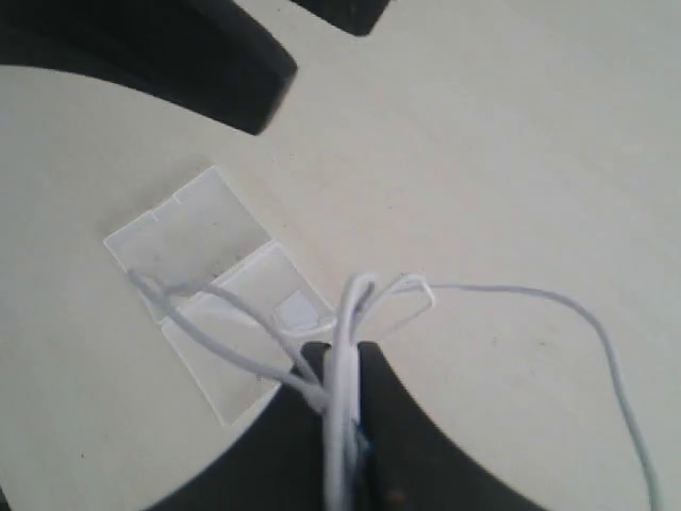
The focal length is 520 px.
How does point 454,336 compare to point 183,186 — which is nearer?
point 454,336

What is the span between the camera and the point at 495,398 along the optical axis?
0.363 m

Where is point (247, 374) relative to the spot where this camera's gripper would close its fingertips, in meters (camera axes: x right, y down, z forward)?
(-0.066, 0.071, 0.267)

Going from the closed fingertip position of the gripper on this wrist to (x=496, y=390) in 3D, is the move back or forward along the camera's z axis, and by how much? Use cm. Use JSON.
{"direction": "forward", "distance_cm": 24.5}

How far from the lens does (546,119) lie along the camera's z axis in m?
0.453

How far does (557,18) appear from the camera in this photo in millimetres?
499

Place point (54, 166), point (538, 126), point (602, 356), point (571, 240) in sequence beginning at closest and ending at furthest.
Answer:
point (602, 356)
point (571, 240)
point (538, 126)
point (54, 166)

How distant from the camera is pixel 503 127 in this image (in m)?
0.454

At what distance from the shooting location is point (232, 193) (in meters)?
0.453

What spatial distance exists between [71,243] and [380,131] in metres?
0.283

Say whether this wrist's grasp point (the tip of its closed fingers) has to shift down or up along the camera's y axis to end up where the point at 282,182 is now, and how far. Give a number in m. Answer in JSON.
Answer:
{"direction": "up", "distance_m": 0.077}

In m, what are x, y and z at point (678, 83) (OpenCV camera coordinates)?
(0.292, -0.130, 0.455)

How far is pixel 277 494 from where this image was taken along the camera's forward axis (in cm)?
6.3

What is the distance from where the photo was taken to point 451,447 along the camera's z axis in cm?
7.7

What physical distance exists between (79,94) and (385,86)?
0.987 ft

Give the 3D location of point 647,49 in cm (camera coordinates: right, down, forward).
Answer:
(27.6, -16.6, 47.3)

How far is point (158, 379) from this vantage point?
1.288 feet

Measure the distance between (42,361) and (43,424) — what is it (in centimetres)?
4.8

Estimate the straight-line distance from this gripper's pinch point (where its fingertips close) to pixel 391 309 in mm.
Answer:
280

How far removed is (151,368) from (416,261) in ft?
0.713

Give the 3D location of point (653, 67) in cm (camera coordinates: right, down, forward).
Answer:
(27.6, -14.7, 46.4)

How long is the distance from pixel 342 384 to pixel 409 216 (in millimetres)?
340

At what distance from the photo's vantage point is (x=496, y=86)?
47.3cm

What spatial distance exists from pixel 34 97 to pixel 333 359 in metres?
0.540

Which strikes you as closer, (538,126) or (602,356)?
(602,356)

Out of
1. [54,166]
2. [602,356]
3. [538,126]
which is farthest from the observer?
[54,166]

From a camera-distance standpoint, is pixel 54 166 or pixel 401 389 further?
pixel 54 166
